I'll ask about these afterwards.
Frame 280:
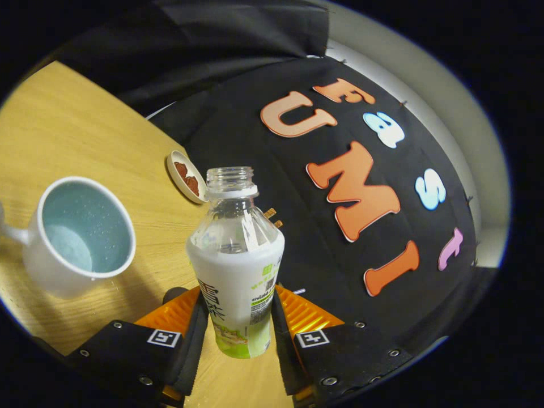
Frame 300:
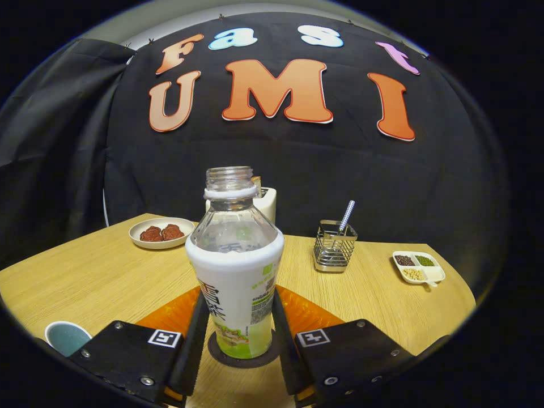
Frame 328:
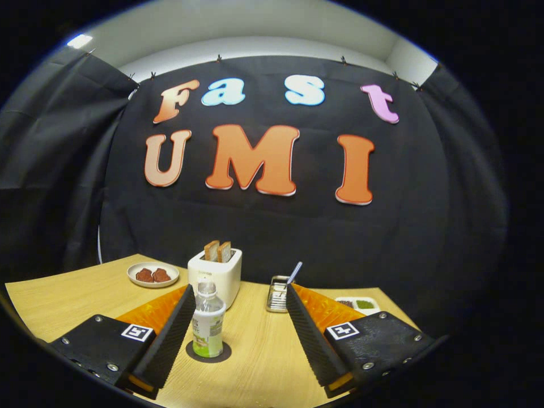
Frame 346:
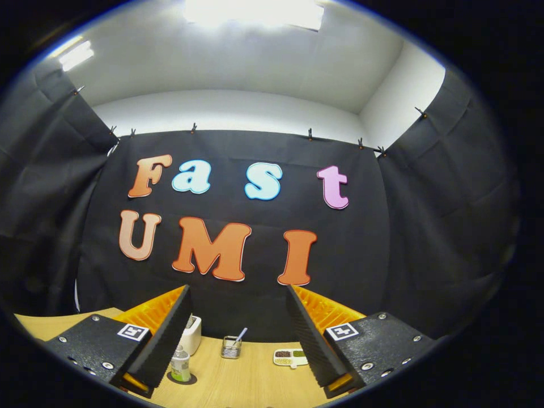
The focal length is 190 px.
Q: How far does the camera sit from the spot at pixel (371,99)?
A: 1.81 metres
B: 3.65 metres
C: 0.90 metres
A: A
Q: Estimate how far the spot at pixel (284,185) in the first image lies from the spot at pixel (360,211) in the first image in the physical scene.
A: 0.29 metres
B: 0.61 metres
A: A
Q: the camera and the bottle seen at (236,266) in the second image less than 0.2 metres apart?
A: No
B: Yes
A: B
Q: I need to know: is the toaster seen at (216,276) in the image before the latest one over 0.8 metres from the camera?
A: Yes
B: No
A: B
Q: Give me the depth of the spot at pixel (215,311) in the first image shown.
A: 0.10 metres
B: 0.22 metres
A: A
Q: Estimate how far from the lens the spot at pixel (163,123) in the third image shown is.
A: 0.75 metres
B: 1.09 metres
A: A
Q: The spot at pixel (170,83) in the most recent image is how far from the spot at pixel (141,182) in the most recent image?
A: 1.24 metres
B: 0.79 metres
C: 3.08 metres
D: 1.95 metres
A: D
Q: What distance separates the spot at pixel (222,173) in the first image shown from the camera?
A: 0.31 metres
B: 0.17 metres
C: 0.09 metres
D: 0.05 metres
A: C
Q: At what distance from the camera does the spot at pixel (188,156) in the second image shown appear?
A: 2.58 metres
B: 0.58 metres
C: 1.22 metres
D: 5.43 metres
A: B
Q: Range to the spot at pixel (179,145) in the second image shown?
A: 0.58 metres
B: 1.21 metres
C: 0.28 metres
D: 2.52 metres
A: A
